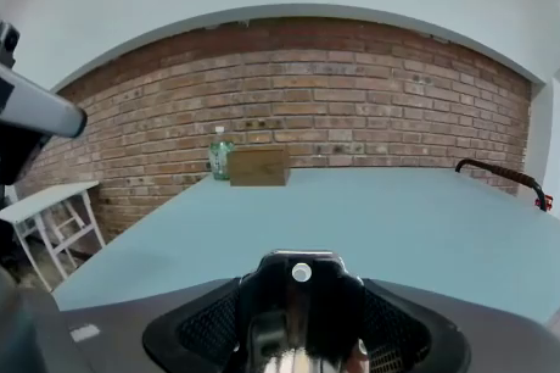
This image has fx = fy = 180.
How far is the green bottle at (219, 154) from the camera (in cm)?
65.3
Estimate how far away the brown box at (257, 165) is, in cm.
58.7
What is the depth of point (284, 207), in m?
0.435
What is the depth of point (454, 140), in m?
0.775
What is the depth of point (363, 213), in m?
0.391
